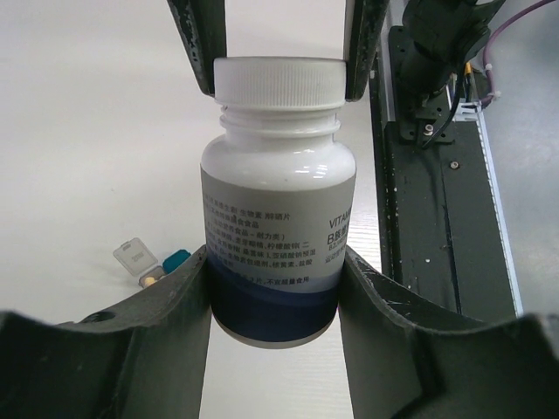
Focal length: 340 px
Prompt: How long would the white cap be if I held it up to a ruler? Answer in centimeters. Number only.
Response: 3.7

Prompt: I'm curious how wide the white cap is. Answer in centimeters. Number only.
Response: 1.3

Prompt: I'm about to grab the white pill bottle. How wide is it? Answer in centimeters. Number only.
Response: 4.7

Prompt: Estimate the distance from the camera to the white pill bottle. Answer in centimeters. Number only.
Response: 9.3

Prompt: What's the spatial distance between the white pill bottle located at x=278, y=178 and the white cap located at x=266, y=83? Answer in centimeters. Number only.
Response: 2.5

